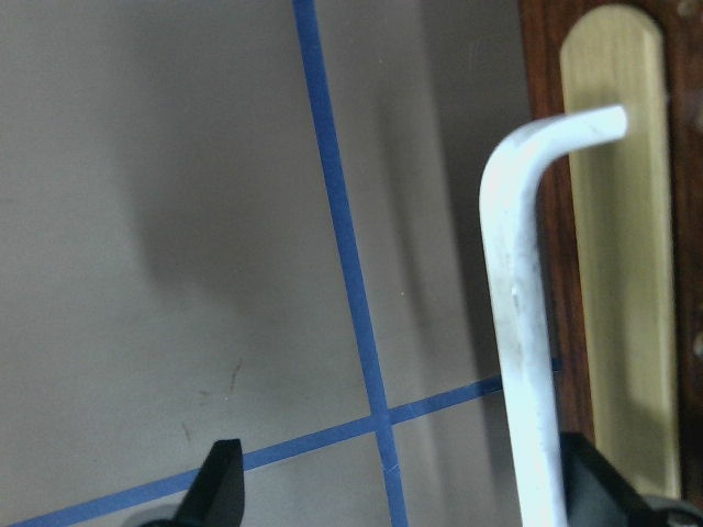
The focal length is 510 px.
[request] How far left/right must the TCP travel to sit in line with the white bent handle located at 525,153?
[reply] Right 31 mm.
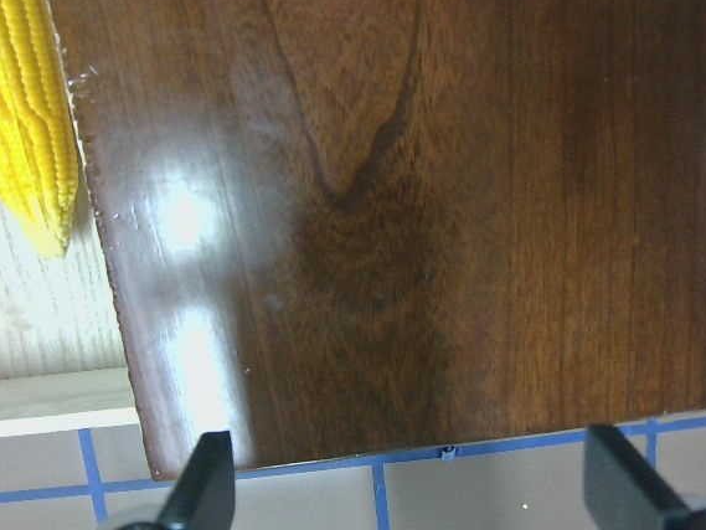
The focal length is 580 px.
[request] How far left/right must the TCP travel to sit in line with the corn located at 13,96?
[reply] Left 173 mm.
